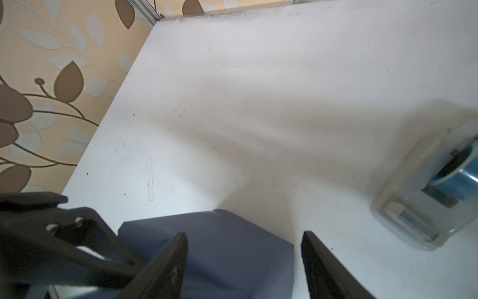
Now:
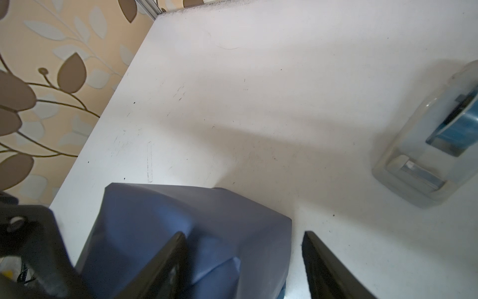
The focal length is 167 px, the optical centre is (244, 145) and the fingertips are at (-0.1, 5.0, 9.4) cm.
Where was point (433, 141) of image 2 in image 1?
[428, 190]
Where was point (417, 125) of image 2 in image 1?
[414, 174]
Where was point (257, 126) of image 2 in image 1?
[258, 151]
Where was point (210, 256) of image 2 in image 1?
out of view
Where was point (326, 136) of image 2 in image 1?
[326, 168]
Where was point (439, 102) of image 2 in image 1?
[435, 154]
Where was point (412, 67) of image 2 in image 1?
[409, 104]
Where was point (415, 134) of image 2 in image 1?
[411, 182]
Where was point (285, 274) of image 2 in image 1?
out of view
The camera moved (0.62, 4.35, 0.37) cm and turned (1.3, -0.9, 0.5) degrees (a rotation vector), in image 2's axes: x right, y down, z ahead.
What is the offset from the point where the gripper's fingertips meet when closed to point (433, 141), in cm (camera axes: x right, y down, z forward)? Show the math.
Same point in image 1: (428, 190)
Lens distortion: small
Corrected for the turn = (428, 190) rotated by (-1.3, 0.9, -0.5) degrees = (436, 193)
Disparity in y = 193 - 141 = 52 px
Pixels from centre = 193 - 145 = 48 px
Depth = (focal length × move down - pixels from centre × move ahead) / disparity = (167 × 4.35 - 48 × 0.37) / 52 = (726.45 - 17.76) / 52 = 708.69 / 52 = 13.6 cm
Right of the camera = (x - centre x) × depth / focal length = (433 - 244) × 13.6 / 167 = 15.4 cm
Down from the camera = (y - centre y) × depth / focal length = (141 - 145) × 13.6 / 167 = -0.3 cm
From the fingertips = (right, down, depth) - fingertips = (15.4, -0.3, 13.6) - (-0.1, 5.0, 9.4) = (15.5, -5.3, 4.2) cm
Would closing now pinch that exact spot? no
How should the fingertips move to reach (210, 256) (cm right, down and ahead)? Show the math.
Same point in image 1: out of view, so can't triangulate
Estimated depth ≈ 8.6 cm
Right of the camera ≈ -1.8 cm
Down from the camera ≈ 5.4 cm
From the fingertips = (right, down, depth) - fingertips = (-1.8, 5.4, 8.6) - (-0.1, 5.0, 9.4) = (-1.7, 0.4, -0.8) cm
Would closing now pinch that exact spot? yes
